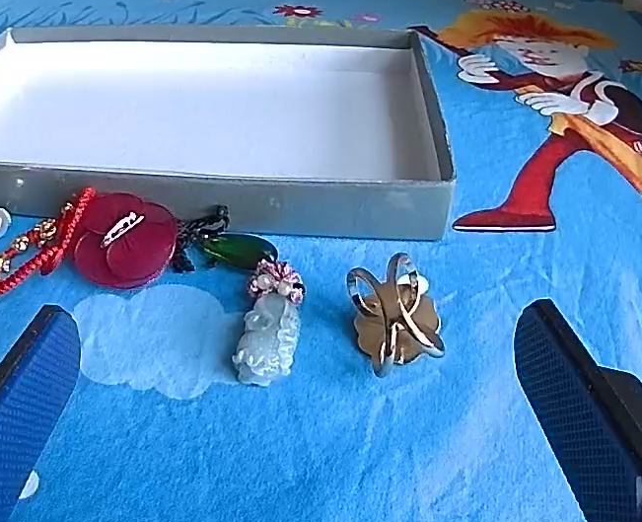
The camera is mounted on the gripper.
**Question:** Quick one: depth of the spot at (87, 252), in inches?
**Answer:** 9.2 inches

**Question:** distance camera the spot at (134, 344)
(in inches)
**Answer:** 8.7 inches

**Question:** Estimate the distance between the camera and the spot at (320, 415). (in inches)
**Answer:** 8.0 inches

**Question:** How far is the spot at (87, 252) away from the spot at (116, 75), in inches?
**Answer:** 7.2 inches

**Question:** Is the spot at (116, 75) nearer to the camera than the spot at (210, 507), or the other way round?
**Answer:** The spot at (210, 507)

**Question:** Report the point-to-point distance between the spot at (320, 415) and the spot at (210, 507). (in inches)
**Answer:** 1.9 inches

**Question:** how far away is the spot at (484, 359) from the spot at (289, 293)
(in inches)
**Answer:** 3.0 inches

